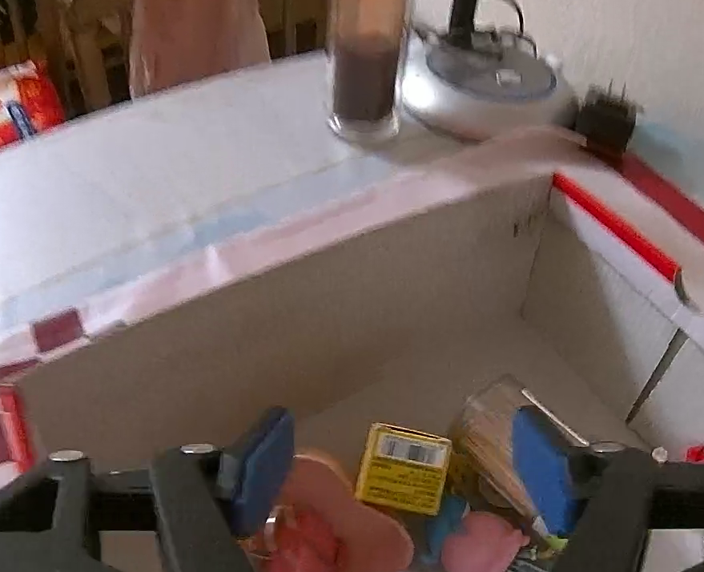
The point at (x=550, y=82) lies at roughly 517 mm from the camera.
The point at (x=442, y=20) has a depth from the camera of 815 mm.
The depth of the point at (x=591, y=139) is 480 mm.
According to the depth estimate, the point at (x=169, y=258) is 383 mm from the camera.
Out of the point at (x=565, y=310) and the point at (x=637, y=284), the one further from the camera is the point at (x=565, y=310).
